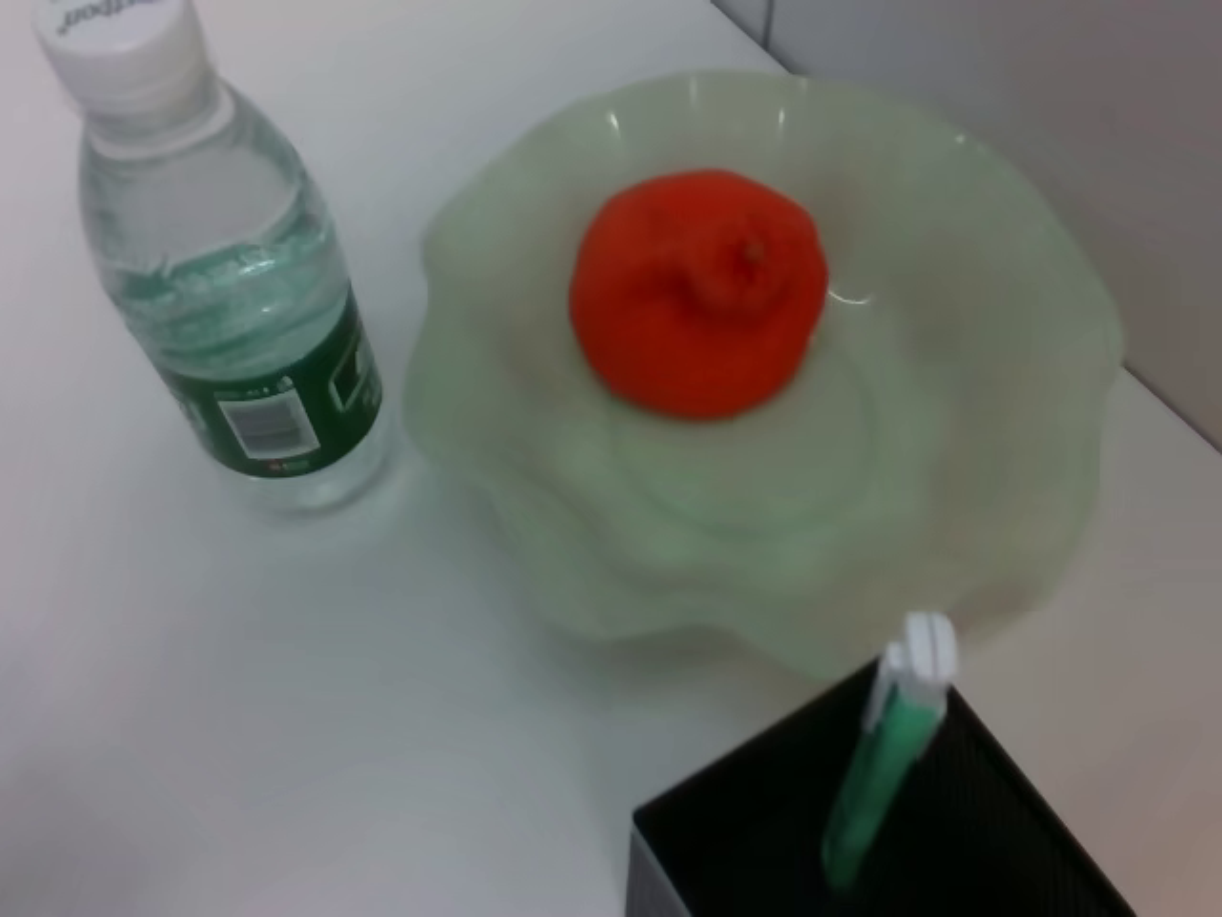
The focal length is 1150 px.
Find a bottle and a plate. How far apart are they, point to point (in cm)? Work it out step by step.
Bottle: at (230, 306), depth ≈ 28.9 cm
Plate: at (993, 287), depth ≈ 37.7 cm
Offset in the image plane ≈ 21.9 cm
Depth offset = 37.7 − 28.9 = 8.8 cm
Straight-line distance = √(offset in the image plane² + depth offset²) = √(21.9² + 8.8²) = 23.6 cm
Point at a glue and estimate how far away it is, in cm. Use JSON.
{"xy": [883, 755], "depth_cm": 23.9}
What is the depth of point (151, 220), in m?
0.271
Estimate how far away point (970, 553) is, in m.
0.350
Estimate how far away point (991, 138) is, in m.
0.404
